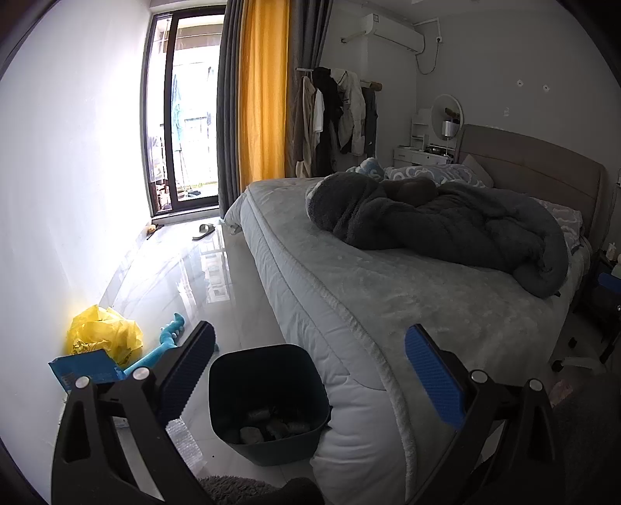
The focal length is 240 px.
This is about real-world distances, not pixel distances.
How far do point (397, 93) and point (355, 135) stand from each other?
3.185 ft

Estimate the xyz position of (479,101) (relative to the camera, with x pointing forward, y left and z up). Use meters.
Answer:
(1.534, -1.710, 1.563)

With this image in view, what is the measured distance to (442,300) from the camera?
15.02 inches

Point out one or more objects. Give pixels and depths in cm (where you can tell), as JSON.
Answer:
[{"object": "turquoise toy", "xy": [163, 348]}, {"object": "blue snack packet", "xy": [83, 371]}, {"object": "sandal", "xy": [204, 231], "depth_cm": 176.9}, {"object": "crumpled yellow plastic bag", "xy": [103, 334]}, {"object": "bed", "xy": [388, 307], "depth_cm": 36.9}]

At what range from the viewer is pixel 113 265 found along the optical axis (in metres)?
1.067

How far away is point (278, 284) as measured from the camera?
613 mm

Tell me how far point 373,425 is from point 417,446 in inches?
2.77

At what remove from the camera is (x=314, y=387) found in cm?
47.6

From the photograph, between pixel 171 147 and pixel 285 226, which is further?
pixel 171 147

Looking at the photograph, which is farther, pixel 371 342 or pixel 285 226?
pixel 285 226

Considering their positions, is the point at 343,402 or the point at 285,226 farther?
the point at 285,226

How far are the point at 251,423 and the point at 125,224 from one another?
154.2 cm

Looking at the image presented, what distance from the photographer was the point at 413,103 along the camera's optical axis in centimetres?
227.9

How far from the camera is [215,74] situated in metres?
1.659

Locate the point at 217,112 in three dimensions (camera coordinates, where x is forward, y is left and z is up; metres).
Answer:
(1.591, 0.749, 1.189)

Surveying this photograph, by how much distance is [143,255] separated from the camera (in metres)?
1.448

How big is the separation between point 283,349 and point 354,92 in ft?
7.288

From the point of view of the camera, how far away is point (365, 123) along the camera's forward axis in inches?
77.76
